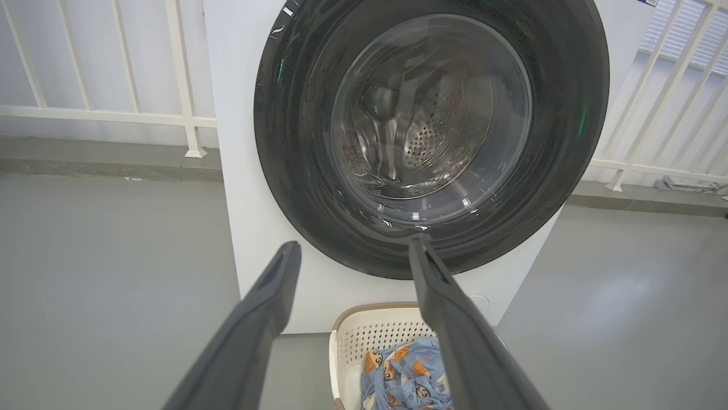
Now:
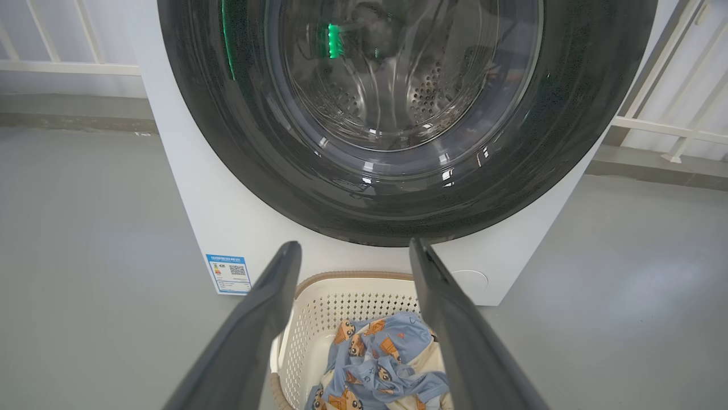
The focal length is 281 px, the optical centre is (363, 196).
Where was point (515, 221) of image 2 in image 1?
[511, 251]
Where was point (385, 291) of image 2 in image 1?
[406, 319]
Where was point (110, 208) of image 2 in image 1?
[116, 257]
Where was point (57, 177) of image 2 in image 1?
[51, 227]
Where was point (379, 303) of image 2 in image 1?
[401, 331]
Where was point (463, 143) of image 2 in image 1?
[472, 193]
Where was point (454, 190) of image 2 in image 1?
[468, 230]
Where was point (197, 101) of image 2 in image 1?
[274, 170]
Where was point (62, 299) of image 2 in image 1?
[85, 356]
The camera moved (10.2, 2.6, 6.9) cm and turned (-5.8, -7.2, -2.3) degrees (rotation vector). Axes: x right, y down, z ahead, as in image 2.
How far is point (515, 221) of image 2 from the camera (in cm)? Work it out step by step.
Same point in image 1: (511, 251)
Lens distortion: small
Corrected for the turn = (511, 251) rotated by (5.8, 7.2, 2.3) degrees = (555, 232)
Parallax in x = 555 - 515 = 40 px
Pixels from centre = 555 - 363 = 192 px
Depth = (focal length × move right - pixels from centre × move ahead) / parallax = (281 × 10.2 - 192 × 6.9) / 40 = (2866.2 - 1324.8) / 40 = 1541.4 / 40 = 38.5 cm
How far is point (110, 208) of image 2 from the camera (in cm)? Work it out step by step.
Same point in image 1: (116, 257)
Lens distortion: too large to triangulate
Estimated depth ≈ 63.7 cm
